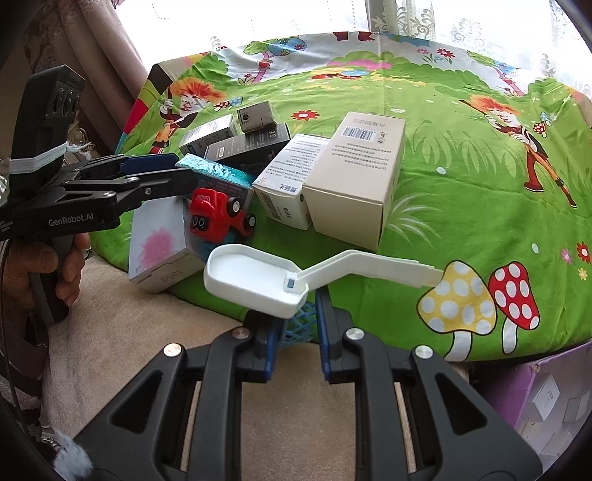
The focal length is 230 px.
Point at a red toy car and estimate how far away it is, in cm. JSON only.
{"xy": [218, 215], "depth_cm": 14.7}
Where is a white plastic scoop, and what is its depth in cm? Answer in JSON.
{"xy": [259, 278], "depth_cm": 9.8}
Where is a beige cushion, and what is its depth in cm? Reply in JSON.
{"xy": [148, 333], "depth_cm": 11.6}
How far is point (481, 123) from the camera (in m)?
0.220
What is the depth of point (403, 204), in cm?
17.3
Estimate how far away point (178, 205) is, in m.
0.174
